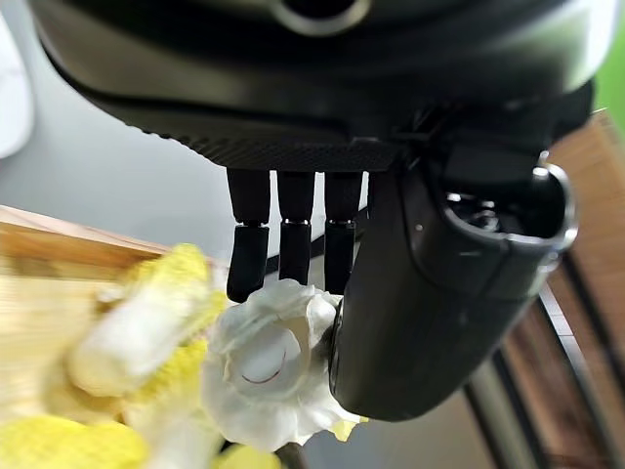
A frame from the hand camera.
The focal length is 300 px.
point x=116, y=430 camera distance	21 cm.
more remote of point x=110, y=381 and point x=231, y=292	Point x=110, y=381.
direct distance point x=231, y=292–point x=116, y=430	16 cm.
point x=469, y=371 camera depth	7 cm.
